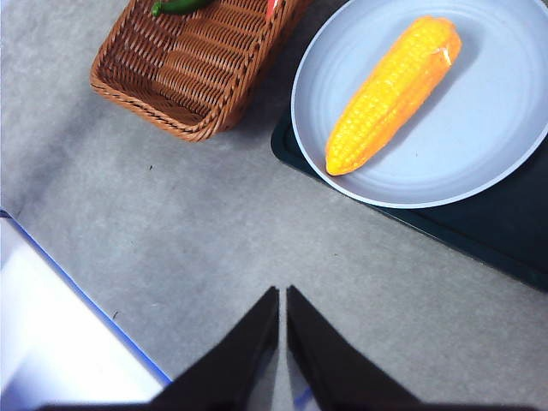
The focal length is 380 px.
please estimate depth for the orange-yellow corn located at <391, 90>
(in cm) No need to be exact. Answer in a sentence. The orange-yellow corn located at <391, 90> has a depth from the camera of 28 cm.
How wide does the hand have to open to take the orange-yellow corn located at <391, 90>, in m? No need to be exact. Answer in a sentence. The breadth of the orange-yellow corn located at <391, 90> is about 0.04 m.
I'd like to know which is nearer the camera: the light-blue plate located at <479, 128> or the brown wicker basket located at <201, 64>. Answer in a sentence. Out of the light-blue plate located at <479, 128> and the brown wicker basket located at <201, 64>, closest to the camera is the light-blue plate.
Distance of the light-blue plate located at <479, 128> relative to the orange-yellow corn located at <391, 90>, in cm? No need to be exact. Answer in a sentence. The actual distance between the orange-yellow corn located at <391, 90> and the light-blue plate located at <479, 128> is close to 7 cm.
